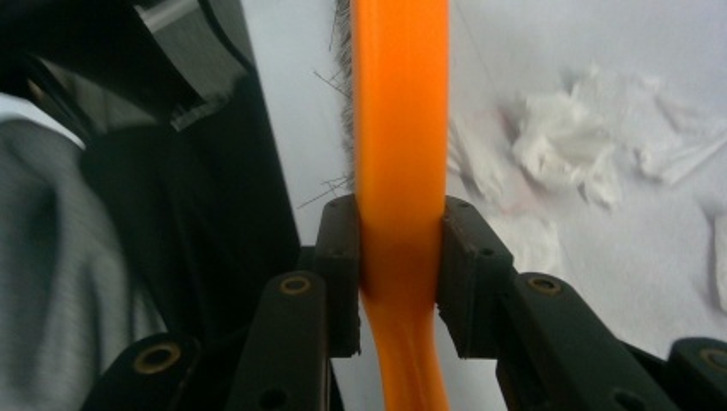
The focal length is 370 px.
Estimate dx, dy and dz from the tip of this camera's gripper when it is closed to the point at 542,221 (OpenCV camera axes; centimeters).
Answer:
(6.4, 0.0, 3.8)

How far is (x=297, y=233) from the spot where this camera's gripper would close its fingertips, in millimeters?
96

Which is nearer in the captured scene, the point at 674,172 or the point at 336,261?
the point at 336,261

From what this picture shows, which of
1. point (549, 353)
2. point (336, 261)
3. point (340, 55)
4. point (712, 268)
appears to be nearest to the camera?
point (549, 353)

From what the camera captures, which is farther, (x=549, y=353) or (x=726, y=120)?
(x=726, y=120)

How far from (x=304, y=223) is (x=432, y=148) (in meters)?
0.106

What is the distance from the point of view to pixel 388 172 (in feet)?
0.292

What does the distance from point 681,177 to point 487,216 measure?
7.1 centimetres

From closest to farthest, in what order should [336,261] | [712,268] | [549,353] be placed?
[549,353], [336,261], [712,268]

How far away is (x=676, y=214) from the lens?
137 mm

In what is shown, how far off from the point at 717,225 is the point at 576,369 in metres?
0.129

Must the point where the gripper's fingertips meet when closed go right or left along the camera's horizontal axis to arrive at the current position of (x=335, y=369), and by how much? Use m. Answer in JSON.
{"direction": "left", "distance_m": 0.021}

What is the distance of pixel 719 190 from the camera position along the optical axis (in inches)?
5.32

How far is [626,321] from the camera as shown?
137 mm

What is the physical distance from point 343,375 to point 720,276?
14.7 cm

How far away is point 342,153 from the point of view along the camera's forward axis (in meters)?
0.182

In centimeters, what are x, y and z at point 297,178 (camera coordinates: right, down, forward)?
(-3.3, -1.3, 18.7)

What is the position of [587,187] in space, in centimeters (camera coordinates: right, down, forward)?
(8.9, -0.7, 14.8)

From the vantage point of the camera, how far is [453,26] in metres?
0.176

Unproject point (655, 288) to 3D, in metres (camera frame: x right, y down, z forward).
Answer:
(0.108, 0.031, 0.136)

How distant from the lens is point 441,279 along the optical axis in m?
0.093

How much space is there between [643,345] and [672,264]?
0.103 feet

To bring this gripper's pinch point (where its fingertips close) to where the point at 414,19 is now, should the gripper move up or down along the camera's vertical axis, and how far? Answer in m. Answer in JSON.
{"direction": "up", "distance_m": 0.048}

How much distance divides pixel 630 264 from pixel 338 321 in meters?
0.123

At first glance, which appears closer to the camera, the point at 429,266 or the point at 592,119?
the point at 429,266

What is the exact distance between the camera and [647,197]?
141 millimetres

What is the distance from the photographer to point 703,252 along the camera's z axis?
0.438ft
